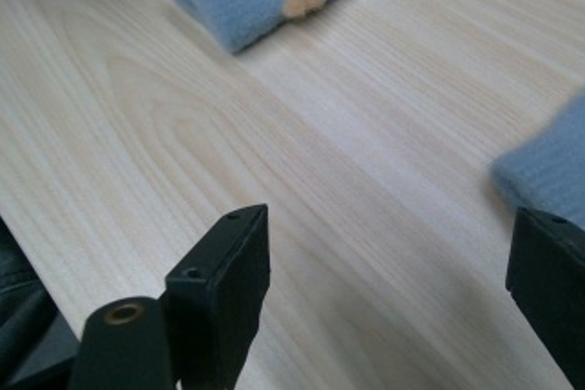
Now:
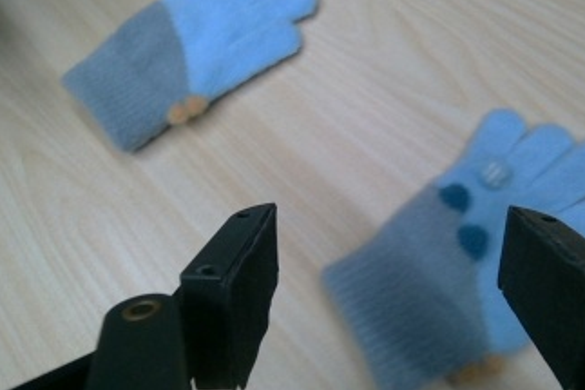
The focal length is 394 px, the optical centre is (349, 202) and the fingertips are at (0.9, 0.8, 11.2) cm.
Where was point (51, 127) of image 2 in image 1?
[139, 34]
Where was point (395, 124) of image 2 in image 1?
[546, 18]
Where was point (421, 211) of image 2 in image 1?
out of view
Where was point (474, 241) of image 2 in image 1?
out of view
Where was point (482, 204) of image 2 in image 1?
out of view
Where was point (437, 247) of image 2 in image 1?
out of view
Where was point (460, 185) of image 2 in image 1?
out of view
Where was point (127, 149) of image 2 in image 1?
[234, 46]
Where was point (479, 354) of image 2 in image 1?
out of view
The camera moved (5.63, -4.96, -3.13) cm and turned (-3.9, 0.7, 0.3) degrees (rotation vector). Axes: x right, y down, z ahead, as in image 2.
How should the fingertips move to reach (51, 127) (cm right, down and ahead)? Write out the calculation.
In image 1: (139, 34)
Lens distortion: small
Without the rotation = (139, 34) rotated by (3.9, -0.7, -0.3) degrees = (125, 1)
Disparity in y = 1 - 127 = -126 px
Pixels from centre = 1 - 202 = -201 px
Depth = (focal length · move down - pixels from centre · move ahead) / disparity = (394 · (-4.96) - (-201) · (-3.13)) / (-126) = (-1954.24 - 629.13) / (-126) = -2583.37 / (-126) = 20.5 cm
Right of the camera ≈ -15.7 cm
Down from the camera ≈ -3.9 cm
Offset = (right, down, depth) - fingertips = (-15.7, -3.9, 20.5) - (0.9, 0.8, 11.2) = (-16.6, -4.7, 9.3) cm
Between the fingers? no
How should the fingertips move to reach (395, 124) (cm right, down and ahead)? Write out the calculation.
In image 1: (546, 18)
Lens distortion: small
Without the rotation = (546, 18) rotated by (3.9, -0.7, -0.3) degrees = (546, -16)
Disparity in x = 546 - 395 = 151 px
Pixels from centre = 546 - 349 = 197 px
Depth = (focal length · move right - pixels from centre · move ahead) / disparity = (394 · 5.63 - 197 · (-3.13)) / 151 = (2218.22 - (-616.61)) / 151 = 2834.83 / 151 = 18.8 cm
Right of the camera = (x - centre x) · depth / focal length = (395 - 349) · 18.8 / 394 = 2.2 cm
Down from the camera = (y - centre y) · depth / focal length = (124 - 202) · 18.8 / 394 = -3.7 cm
Offset = (right, down, depth) - fingertips = (2.2, -3.7, 18.8) - (0.9, 0.8, 11.2) = (1.3, -4.5, 7.6) cm
Between the fingers? no
